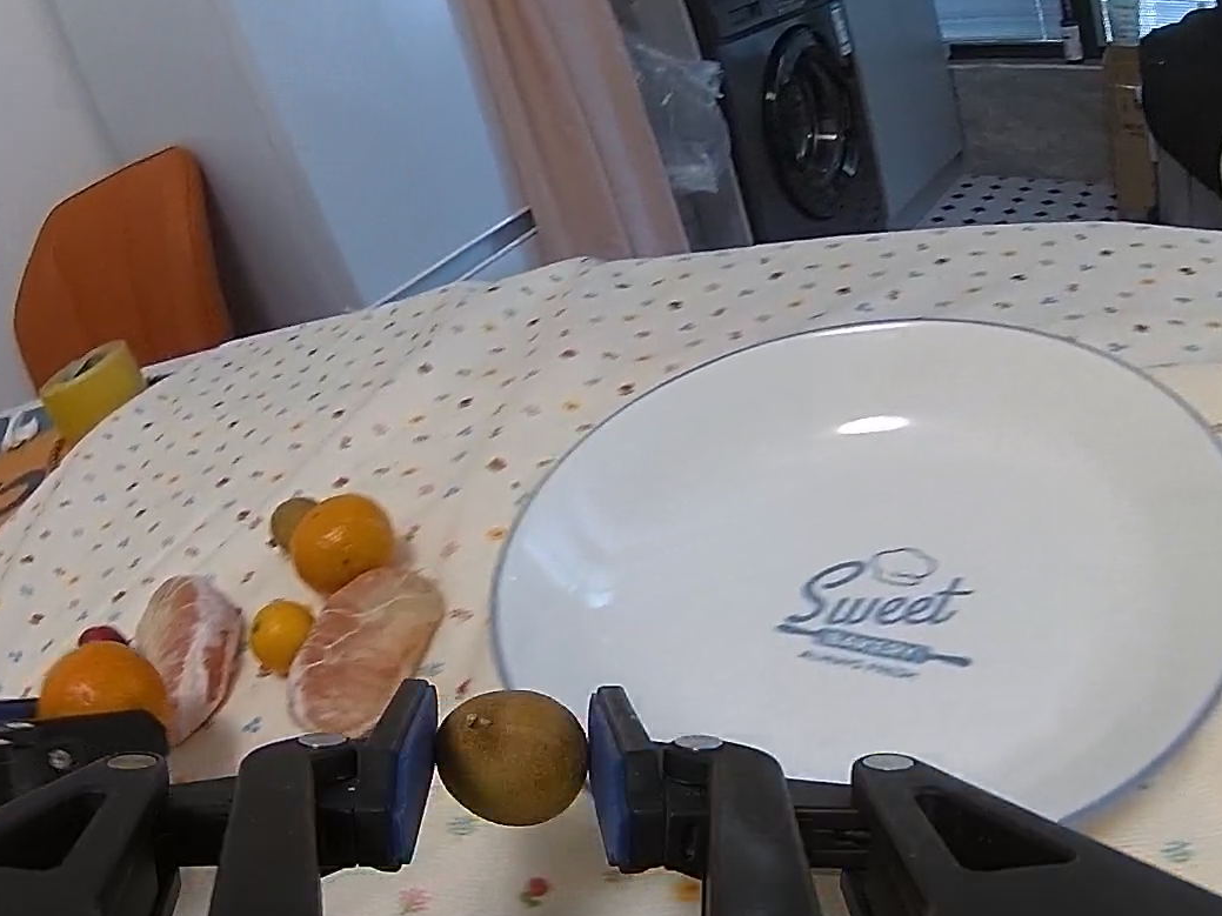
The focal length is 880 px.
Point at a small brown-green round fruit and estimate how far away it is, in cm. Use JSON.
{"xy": [508, 754], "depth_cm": 12.5}
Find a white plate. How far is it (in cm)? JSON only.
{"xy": [973, 547], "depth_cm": 23.3}
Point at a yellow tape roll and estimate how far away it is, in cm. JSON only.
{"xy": [104, 376], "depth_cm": 59.4}
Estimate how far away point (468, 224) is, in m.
1.21
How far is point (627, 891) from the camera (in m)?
0.19
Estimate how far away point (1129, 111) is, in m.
1.67
